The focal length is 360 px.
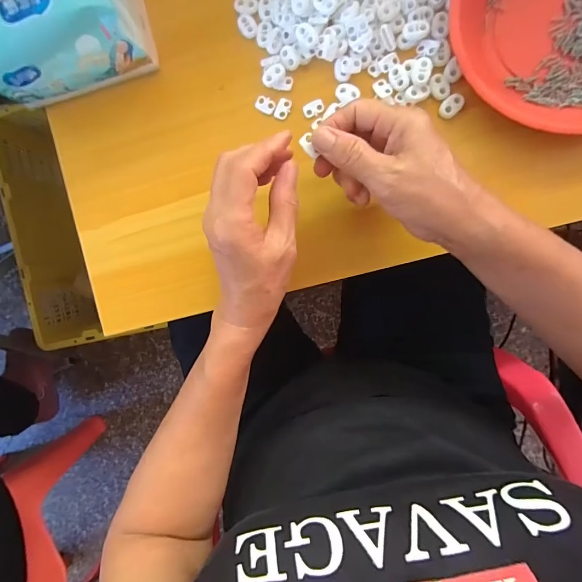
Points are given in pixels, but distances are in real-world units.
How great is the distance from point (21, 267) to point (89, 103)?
464mm

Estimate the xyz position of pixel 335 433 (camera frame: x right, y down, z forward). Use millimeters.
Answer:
(38, 125, 331)

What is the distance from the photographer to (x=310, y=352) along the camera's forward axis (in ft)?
1.752

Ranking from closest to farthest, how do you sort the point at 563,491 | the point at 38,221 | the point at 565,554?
1. the point at 565,554
2. the point at 563,491
3. the point at 38,221

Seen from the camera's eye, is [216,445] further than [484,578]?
Yes

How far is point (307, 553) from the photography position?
7.85 inches

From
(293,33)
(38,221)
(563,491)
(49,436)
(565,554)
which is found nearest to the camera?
(565,554)

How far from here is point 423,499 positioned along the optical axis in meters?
0.219

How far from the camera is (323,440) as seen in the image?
1.075ft

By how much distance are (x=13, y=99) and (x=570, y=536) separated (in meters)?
0.498

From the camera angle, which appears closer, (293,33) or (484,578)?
(484,578)

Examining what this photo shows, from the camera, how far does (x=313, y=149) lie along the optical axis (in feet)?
0.855

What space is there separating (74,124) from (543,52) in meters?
0.435

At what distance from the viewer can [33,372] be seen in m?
0.801

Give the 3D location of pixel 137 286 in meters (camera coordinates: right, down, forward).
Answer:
(-0.159, -0.006, 0.356)

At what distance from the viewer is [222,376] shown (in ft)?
0.912

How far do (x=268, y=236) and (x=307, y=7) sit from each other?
21.4 centimetres

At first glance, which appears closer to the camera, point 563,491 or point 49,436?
point 563,491

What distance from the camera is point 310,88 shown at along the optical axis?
323mm

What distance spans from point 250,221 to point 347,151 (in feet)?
0.272

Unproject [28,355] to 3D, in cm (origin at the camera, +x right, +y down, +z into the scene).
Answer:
(-61.6, 14.9, 79.3)

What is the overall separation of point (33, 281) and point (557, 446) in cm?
82.9

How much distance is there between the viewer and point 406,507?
21.5 centimetres
